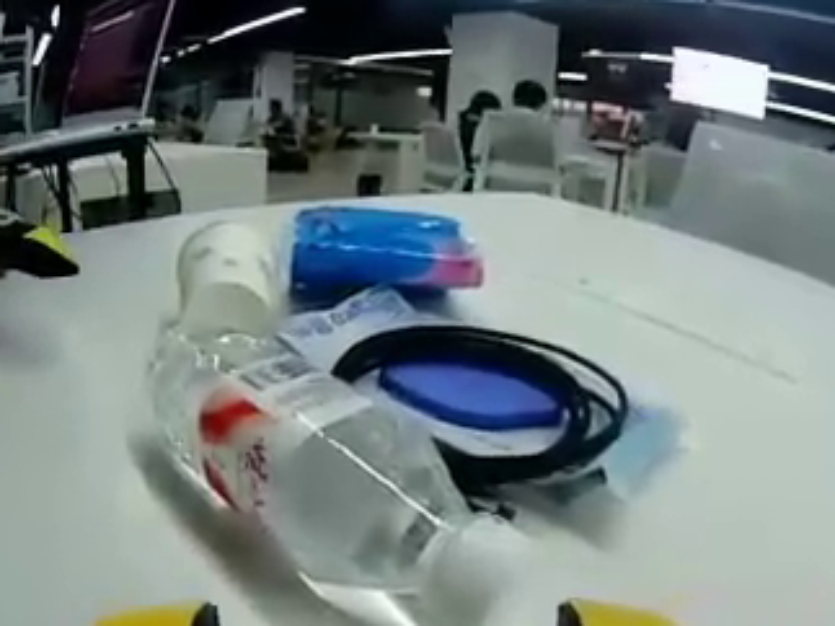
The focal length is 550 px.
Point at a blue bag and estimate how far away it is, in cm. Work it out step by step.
Position in the image: (383, 247)
Edges: (293, 252), (476, 252)
Span in the image = 476 − 293 = 183 px
Actual span ≈ 12.7 cm
Depth = focal length × actual span ÷ span in the image = 550 × 12.7 ÷ 183 = 38.2 cm
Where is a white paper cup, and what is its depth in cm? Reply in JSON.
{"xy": [226, 275], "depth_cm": 29.4}
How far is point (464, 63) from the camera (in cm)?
466.6
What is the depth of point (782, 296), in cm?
57.1
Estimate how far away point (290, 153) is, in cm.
511.2
